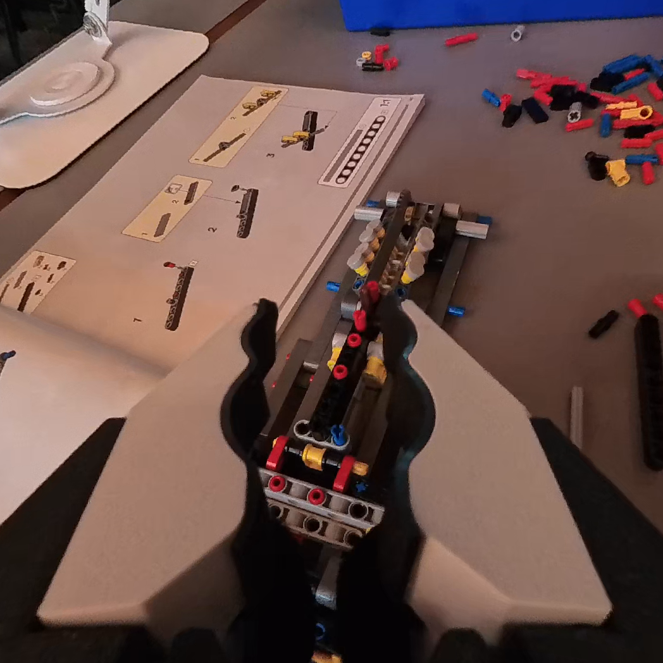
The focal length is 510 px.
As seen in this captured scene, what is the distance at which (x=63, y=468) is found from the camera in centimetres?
8.3

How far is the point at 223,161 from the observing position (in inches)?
14.21

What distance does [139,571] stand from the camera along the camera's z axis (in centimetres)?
6.6

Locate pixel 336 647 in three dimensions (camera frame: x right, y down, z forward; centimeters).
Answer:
(0.1, 10.3, 15.8)

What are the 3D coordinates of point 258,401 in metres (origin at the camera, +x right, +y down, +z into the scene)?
(-0.015, 0.015, 0.103)

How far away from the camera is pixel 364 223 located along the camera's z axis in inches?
11.92

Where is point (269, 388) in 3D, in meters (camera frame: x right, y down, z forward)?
(-0.030, 0.029, 0.245)

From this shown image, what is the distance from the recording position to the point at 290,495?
0.182 m

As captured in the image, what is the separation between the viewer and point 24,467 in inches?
8.53

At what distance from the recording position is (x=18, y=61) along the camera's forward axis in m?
2.058

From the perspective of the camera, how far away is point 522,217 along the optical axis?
285mm

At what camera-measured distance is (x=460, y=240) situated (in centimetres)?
27.1
